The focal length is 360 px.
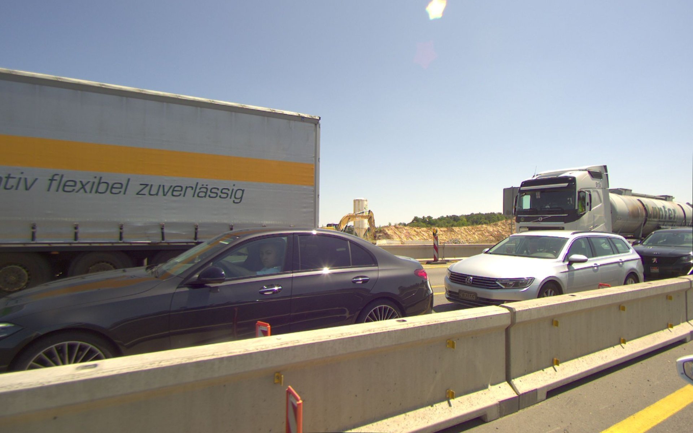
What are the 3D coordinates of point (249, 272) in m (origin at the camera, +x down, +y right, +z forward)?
(0.55, -1.06, 3.77)

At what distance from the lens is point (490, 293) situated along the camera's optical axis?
549 centimetres

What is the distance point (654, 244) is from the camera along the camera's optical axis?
9.70 meters

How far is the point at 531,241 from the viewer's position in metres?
7.41

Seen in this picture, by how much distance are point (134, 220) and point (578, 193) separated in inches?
552

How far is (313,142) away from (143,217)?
3.94 m

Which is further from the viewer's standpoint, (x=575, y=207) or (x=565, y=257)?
(x=575, y=207)

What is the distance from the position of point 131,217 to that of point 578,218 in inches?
550

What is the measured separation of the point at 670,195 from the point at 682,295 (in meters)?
20.5

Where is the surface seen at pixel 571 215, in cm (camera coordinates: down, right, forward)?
(-13, 808, 1294)

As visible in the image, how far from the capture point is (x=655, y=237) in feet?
36.3

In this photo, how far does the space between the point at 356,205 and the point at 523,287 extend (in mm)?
57563

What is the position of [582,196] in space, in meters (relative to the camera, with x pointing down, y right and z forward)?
(-0.84, 8.99, 13.71)

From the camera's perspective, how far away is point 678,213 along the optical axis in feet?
64.1

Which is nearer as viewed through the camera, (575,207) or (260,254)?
(260,254)

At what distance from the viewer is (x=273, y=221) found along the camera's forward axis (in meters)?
8.13

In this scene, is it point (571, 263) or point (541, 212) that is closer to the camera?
point (571, 263)

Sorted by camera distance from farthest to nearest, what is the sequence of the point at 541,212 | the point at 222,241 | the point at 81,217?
the point at 541,212
the point at 81,217
the point at 222,241

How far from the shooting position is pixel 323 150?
8.62 metres

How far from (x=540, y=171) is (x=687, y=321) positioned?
1120 cm

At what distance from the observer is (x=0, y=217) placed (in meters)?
6.05

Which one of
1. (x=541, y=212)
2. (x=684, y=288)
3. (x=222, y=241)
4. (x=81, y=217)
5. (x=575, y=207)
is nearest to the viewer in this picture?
(x=222, y=241)

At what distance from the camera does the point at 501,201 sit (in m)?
21.4
